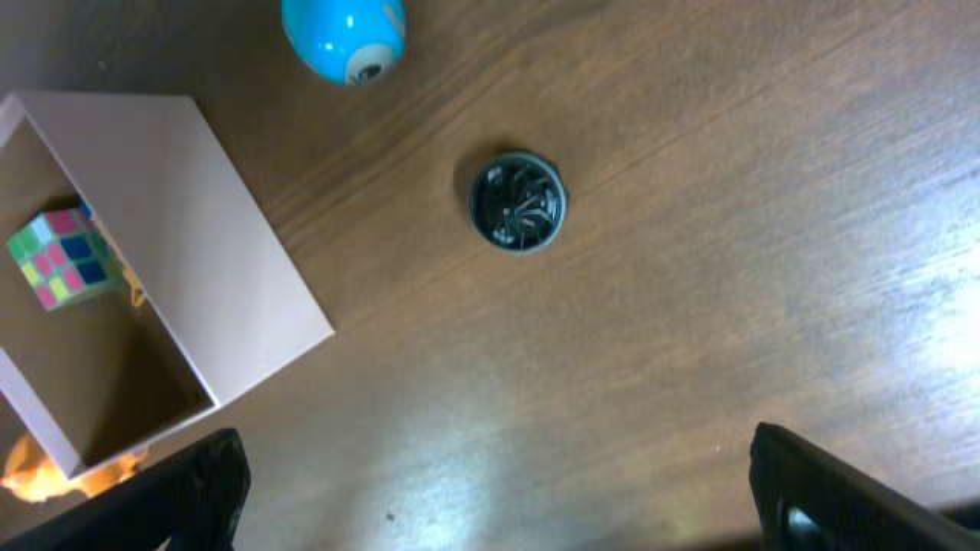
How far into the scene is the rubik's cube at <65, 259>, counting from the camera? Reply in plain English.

Depth: 337 mm.

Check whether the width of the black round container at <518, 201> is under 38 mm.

No.

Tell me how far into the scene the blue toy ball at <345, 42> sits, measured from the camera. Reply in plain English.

232 mm.

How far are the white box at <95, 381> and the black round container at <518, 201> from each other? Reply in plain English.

Somewhere around 357 mm.

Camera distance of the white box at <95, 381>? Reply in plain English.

That's 375 mm.

